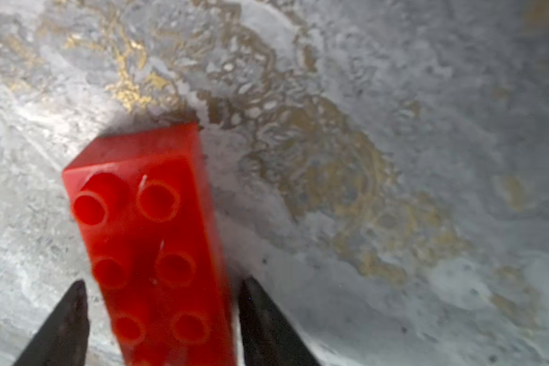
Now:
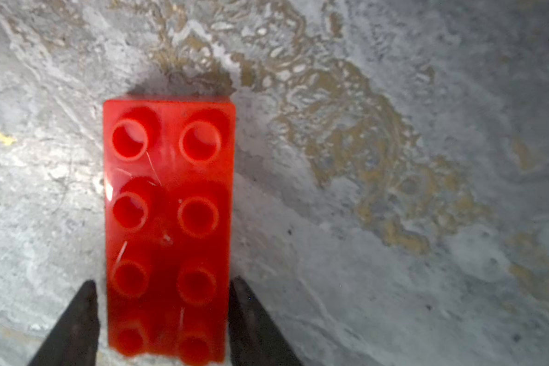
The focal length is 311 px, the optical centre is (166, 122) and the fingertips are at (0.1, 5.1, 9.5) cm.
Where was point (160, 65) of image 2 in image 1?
[124, 104]
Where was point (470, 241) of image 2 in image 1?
[450, 273]
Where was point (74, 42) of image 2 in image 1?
[35, 82]
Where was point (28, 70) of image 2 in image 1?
out of view
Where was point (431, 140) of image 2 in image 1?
[413, 176]
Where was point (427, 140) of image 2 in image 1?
[409, 176]
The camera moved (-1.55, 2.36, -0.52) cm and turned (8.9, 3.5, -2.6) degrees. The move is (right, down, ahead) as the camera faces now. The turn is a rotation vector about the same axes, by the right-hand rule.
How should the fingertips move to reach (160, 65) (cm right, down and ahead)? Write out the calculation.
Match in image 1: (124, 104)
Lens distortion: small
Corrected for the turn = (124, 104) rotated by (-8.9, -3.5, 2.6) degrees = (104, 150)
Disparity in y = 150 - 65 = 85 px
Pixels from centre = 150 - 122 = 28 px
Depth = (focal length · move down - pixels from centre · move ahead) / disparity = (311 · 2.36 - 28 · (-0.52)) / 85 = (733.96 - (-14.56)) / 85 = 748.52 / 85 = 8.8 cm
Right of the camera = (x - centre x) · depth / focal length = (160 - 166) · 8.8 / 311 = -0.2 cm
Down from the camera = (y - centre y) · depth / focal length = (65 - 122) · 8.8 / 311 = -1.6 cm
Offset = (right, down, depth) - fingertips = (-0.2, -1.6, 8.8) - (0.1, 5.1, 9.5) = (-0.3, -6.7, -0.7) cm
Between the fingers? no
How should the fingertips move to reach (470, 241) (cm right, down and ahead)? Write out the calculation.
Match in image 1: (450, 273)
Lens distortion: small
Corrected for the turn = (450, 273) rotated by (-8.9, -3.5, 2.6) degrees = (433, 341)
Disparity in y = 341 - 241 = 100 px
Pixels from centre = 341 - 122 = 219 px
Depth = (focal length · move down - pixels from centre · move ahead) / disparity = (311 · 2.36 - 219 · (-0.52)) / 100 = (733.96 - (-113.88)) / 100 = 847.84 / 100 = 8.5 cm
Right of the camera = (x - centre x) · depth / focal length = (470 - 166) · 8.5 / 311 = 8.3 cm
Down from the camera = (y - centre y) · depth / focal length = (241 - 122) · 8.5 / 311 = 3.3 cm
Offset = (right, down, depth) - fingertips = (8.3, 3.3, 8.5) - (0.1, 5.1, 9.5) = (8.2, -1.8, -1.0) cm
Between the fingers? no
